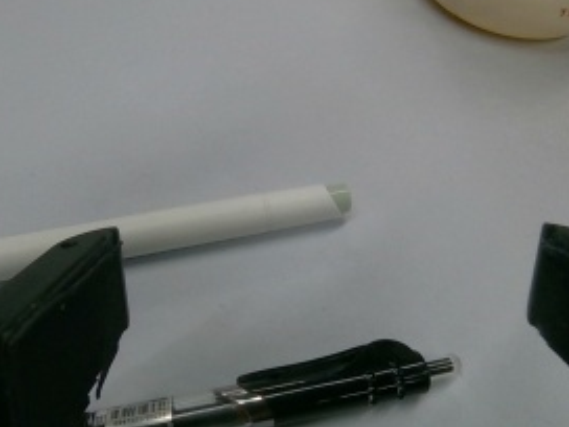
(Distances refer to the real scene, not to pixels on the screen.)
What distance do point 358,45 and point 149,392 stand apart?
0.577 ft

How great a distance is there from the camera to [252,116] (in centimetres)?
18.4

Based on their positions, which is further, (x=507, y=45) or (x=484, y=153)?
(x=507, y=45)

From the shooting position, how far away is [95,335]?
8.1 cm

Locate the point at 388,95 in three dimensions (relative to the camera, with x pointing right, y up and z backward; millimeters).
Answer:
(45, 52, -199)

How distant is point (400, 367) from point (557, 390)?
1.93 inches

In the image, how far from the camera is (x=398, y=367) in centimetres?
12.3

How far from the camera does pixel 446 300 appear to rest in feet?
0.475

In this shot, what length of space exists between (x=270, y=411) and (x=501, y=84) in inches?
7.05

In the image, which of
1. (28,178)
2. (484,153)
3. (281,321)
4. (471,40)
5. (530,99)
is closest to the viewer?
(281,321)

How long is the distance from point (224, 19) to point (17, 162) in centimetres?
11.6

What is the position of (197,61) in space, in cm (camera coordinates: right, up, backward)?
(-3.8, 6.7, -20.0)

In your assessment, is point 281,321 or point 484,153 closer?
point 281,321

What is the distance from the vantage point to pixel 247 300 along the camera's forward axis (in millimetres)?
139

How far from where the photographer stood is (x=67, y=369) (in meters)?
0.072

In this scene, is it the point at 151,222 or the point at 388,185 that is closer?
the point at 151,222

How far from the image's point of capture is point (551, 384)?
132mm

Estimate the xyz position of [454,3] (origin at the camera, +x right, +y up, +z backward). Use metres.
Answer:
(0.084, 0.104, -0.225)

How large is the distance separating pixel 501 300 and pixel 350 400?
63 mm

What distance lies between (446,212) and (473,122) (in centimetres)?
5.3

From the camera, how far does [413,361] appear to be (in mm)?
125

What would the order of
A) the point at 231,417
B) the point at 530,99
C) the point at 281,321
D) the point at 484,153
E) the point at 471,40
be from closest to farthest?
the point at 231,417, the point at 281,321, the point at 484,153, the point at 530,99, the point at 471,40

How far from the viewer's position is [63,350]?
0.071 meters
